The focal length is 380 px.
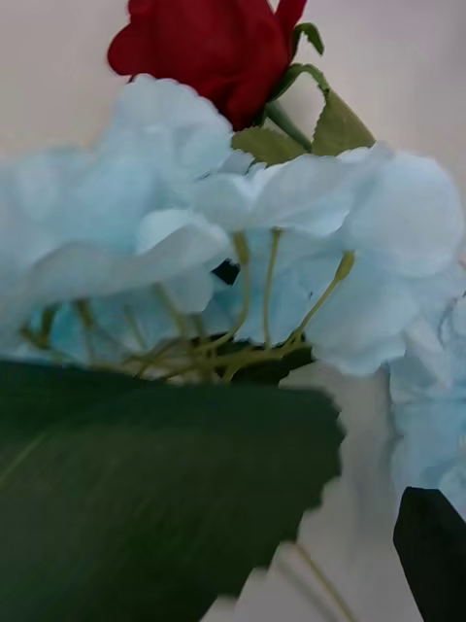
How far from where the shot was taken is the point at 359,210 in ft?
0.32

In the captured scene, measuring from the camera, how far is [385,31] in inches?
9.52

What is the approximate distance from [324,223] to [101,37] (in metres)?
0.16

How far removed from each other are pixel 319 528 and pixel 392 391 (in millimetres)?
73

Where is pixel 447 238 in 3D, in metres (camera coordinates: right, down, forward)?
(0.056, -0.019, 0.097)

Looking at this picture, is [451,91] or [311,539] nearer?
[311,539]

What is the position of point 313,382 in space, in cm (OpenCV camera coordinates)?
(4.0, 3.5, 18.6)

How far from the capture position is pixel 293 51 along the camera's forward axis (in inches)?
6.55

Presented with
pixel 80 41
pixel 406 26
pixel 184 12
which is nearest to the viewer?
pixel 184 12

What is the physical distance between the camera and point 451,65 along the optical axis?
25.6 centimetres

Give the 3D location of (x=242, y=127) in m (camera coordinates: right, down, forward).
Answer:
(0.005, -0.079, 0.162)

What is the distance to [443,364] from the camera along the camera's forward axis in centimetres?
16.3

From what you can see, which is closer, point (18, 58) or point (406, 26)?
point (18, 58)

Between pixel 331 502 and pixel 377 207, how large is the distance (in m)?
0.14

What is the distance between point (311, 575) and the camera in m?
0.17

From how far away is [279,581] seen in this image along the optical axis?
16.6 centimetres

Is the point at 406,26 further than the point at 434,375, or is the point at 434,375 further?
the point at 406,26

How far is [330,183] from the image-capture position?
0.302 ft

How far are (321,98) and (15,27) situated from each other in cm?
15.7

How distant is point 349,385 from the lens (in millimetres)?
193

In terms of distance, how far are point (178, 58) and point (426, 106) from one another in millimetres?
184

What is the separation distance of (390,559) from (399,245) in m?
0.17

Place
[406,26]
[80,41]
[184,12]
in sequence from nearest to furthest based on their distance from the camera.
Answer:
[184,12]
[80,41]
[406,26]
